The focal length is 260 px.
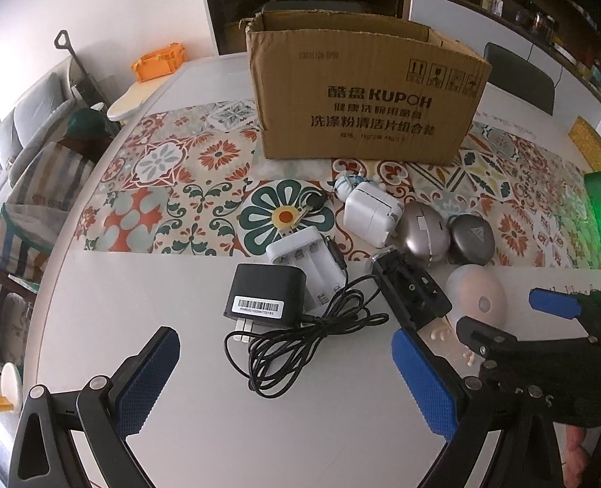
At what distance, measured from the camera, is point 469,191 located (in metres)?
0.26

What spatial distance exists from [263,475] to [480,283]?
22.5 centimetres

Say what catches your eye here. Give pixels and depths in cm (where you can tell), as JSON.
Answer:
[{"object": "sofa", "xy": [16, 138]}, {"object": "black power adapter", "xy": [266, 296], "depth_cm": 17.0}, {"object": "white table", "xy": [247, 432], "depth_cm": 15.1}, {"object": "open cardboard box", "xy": [366, 92], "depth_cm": 20.4}, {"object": "white plug adapter", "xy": [370, 214], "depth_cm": 19.4}, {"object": "white battery charger", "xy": [310, 260], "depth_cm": 21.2}]

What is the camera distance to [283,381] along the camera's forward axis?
0.563 feet

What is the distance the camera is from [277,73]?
7.41 inches

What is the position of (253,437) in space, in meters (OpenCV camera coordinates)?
(-0.032, 0.142, 0.149)

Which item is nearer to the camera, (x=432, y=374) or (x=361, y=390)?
(x=432, y=374)

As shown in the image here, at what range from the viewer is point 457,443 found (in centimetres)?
4.0

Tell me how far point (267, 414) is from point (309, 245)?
0.14 m

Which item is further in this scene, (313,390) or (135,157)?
(135,157)

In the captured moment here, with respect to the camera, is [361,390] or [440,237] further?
[440,237]

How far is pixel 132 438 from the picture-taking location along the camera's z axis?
0.14 metres

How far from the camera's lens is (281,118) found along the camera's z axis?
0.23m

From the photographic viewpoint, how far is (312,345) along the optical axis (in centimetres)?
16.0

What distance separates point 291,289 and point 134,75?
6.377 feet

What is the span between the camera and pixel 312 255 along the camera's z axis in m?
0.21

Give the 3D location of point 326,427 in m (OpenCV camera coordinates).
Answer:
(0.021, 0.133, 0.153)

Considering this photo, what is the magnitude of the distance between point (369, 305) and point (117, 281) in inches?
9.56
